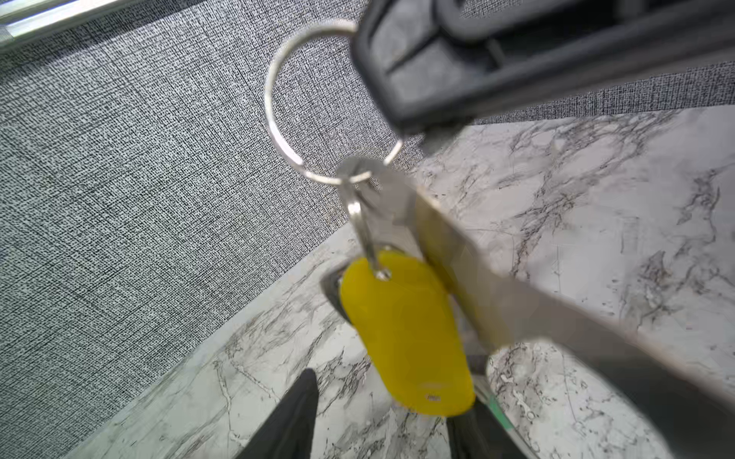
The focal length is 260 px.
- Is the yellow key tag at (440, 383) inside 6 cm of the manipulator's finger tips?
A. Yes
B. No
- A
